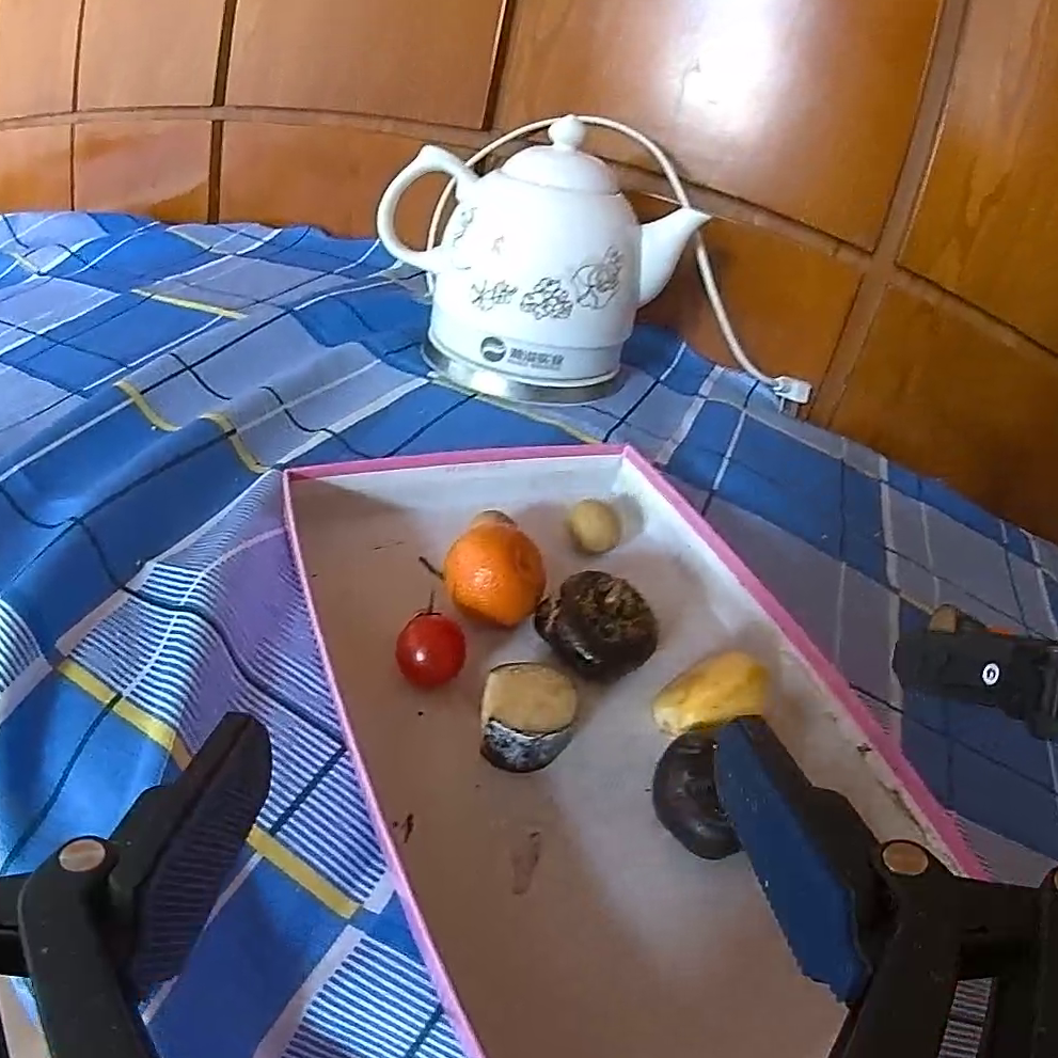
<question>Would the small red tomato @ (428, 645) need a longer hook than the white kettle to pull it in to the camera?</question>
<answer>no</answer>
<question>Cutting a taut straight cable from the camera to each object, which object, the small red tomato @ (428, 645) or the white kettle, gets the shorter cable?</question>
<answer>the small red tomato</answer>
<question>In a copy of this image mirrored top-to-bottom, is the small red tomato @ (428, 645) to the left or right of the small pale round fruit @ (594, 524)?</question>
<answer>left</answer>
<question>Which way would a fan aimed from the small red tomato @ (428, 645) at the small pale round fruit @ (594, 524) push the air, left or right as seen by the camera?</question>
<answer>right</answer>
